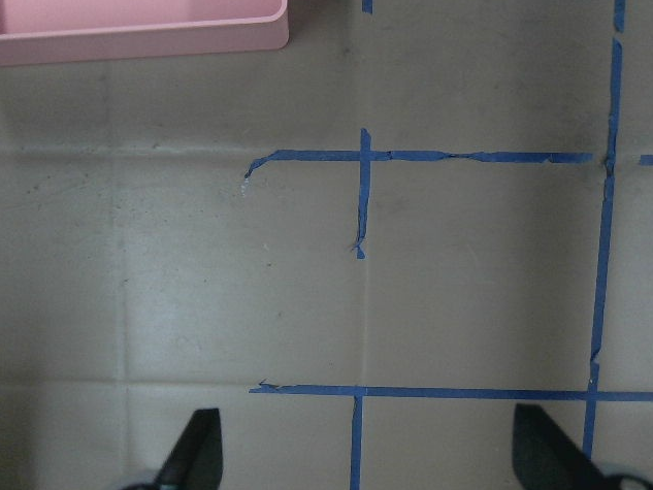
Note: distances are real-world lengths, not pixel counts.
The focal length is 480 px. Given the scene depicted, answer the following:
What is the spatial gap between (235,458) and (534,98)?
469mm

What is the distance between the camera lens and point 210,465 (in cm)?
13.5

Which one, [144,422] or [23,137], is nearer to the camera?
[23,137]

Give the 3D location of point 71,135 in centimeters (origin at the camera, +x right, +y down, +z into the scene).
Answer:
(-24.8, -10.7, 46.7)

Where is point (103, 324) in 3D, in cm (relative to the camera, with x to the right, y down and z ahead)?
(-22.7, 8.1, 48.8)

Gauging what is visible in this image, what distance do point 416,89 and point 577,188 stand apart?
0.599 feet

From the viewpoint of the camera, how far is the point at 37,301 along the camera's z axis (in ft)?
1.597

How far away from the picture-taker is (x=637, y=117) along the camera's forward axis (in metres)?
0.452

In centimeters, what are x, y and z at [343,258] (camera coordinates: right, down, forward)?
(1.6, 1.3, 47.4)

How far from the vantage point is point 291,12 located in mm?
449

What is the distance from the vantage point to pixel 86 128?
0.466 m

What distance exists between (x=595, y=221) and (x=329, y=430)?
33.8 centimetres

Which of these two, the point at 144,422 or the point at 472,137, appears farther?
the point at 144,422

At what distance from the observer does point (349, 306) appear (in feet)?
1.574

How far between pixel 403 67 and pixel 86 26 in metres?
0.305

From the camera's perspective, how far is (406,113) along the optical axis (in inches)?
17.99

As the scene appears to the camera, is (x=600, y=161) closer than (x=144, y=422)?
Yes

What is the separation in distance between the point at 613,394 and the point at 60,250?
57.7 centimetres

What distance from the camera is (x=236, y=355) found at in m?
0.488

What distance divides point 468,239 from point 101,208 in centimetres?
36.4

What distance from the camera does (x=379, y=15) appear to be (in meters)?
0.447
